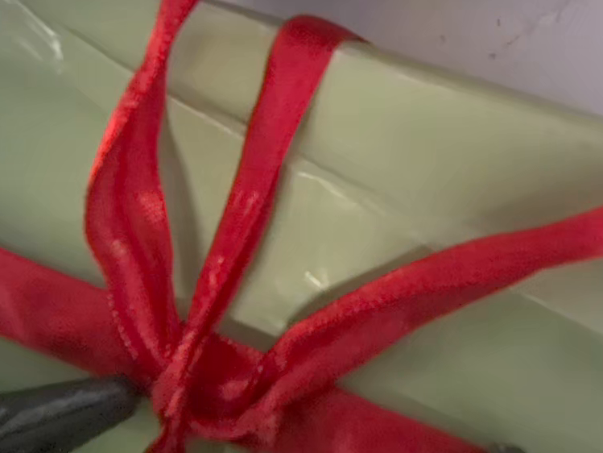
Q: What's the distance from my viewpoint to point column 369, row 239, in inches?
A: It's roughly 3.8 in from the lens.
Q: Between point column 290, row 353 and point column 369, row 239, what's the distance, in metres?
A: Close to 0.024 m.
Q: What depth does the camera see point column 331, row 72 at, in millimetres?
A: It's roughly 95 mm from the lens.
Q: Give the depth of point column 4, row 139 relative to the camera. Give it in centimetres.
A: Looks like 11.8 cm.
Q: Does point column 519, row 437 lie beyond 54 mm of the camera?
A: Yes.
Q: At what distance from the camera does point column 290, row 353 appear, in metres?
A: About 0.102 m from the camera.
